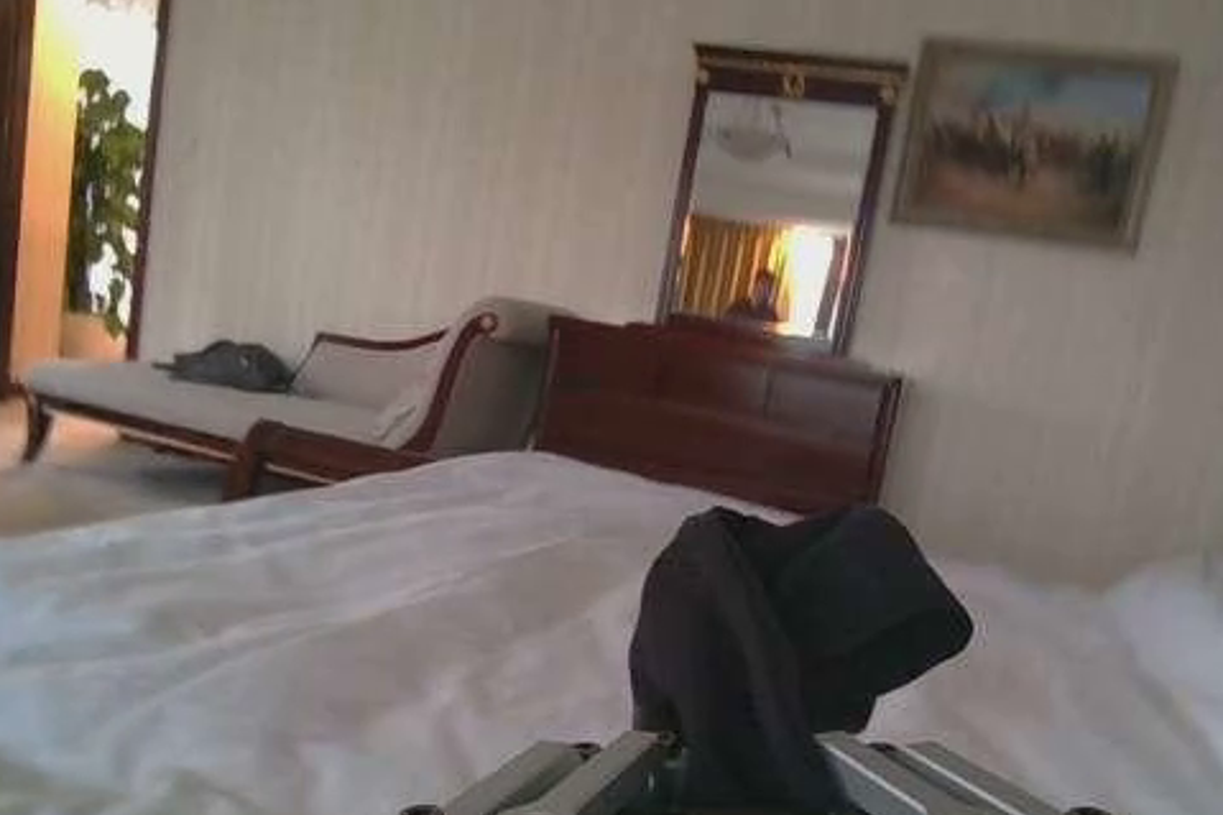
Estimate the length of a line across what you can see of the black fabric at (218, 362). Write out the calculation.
Actual size ≈ 43.8 cm
Endpoints: (175, 357), (289, 372)
Size in pixels = √((289 − 175)² + (372 − 357)²) = 115 px
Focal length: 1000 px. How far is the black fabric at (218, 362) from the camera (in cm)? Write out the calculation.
Depth = focal length × actual size ÷ size in pixels = 1000 × 43.8 ÷ 115 = 380.9 cm
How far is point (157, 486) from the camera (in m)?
3.638
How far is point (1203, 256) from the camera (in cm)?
320.8
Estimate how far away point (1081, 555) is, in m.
3.384
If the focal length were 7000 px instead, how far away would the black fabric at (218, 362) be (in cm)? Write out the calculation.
Depth = focal length × actual size ÷ size in pixels = 7000 × 43.8 ÷ 115 = 2666.1 cm
